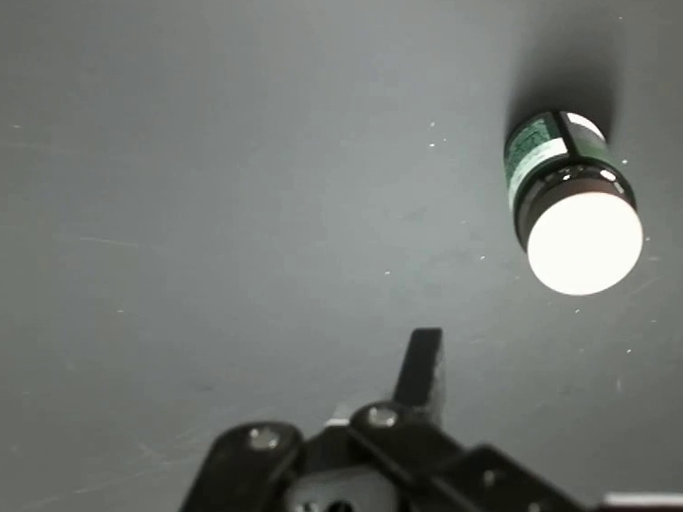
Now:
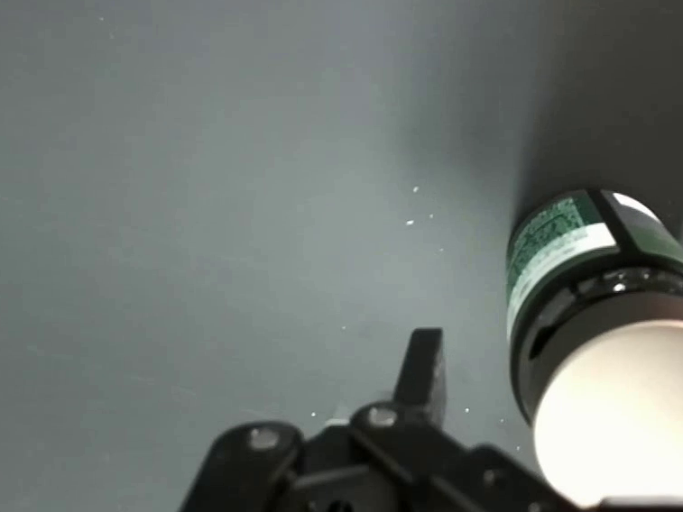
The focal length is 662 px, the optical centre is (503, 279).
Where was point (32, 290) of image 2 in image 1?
[216, 216]
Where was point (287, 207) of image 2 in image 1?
[366, 145]
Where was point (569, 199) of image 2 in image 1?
[541, 120]
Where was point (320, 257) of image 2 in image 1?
[391, 173]
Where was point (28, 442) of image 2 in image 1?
[224, 311]
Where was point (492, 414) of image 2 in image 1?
[510, 257]
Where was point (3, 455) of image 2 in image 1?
[209, 321]
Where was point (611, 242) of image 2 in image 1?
[564, 151]
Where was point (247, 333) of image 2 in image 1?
[351, 226]
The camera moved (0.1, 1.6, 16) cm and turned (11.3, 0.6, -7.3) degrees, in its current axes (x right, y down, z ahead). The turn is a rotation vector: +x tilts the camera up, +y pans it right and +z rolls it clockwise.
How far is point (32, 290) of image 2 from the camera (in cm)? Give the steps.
In image 1: (216, 216)
Lens distortion: small
Corrected for the turn = (216, 216) rotated by (-11.3, -0.6, 7.3) degrees = (211, 310)
Shift in x = 211 - 32 = 179 px
Pixels from centre = 211 - 503 = -292 px
Depth = (focal length * move right - pixels from centre * move ahead) / shift = (662 * 0.1 - (-292) * 16) / 179 = (66.2 - (-4672)) / 179 = 4738.2 / 179 = 26.5 cm
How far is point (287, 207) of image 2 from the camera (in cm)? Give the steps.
In image 1: (366, 145)
Lens distortion: small
Corrected for the turn = (366, 145) rotated by (-11.3, -0.6, 7.3) degrees = (371, 261)
Shift in x = 371 - 287 = 84 px
Pixels from centre = 371 - 503 = -132 px
Depth = (focal length * move right - pixels from centre * move ahead) / shift = (662 * 0.1 - (-132) * 16) / 84 = (66.2 - (-2112)) / 84 = 2178.2 / 84 = 25.9 cm
